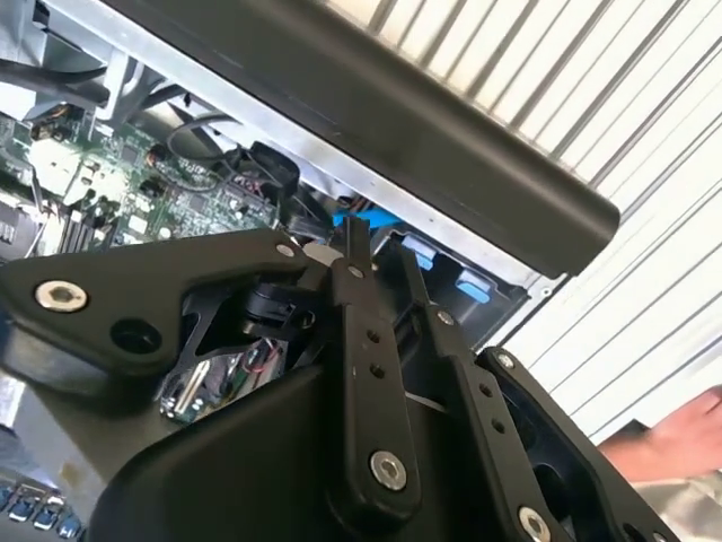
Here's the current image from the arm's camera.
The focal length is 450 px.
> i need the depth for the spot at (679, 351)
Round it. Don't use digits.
forty centimetres
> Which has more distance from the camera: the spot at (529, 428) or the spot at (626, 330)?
the spot at (626, 330)
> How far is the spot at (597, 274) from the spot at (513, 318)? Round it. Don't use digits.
twenty-one centimetres
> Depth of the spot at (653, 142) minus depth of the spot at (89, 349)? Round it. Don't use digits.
twenty-five centimetres
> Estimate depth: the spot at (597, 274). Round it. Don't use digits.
thirty-seven centimetres
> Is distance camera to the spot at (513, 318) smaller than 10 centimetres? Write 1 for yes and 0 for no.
0
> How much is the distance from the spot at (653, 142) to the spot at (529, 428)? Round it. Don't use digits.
thirty centimetres
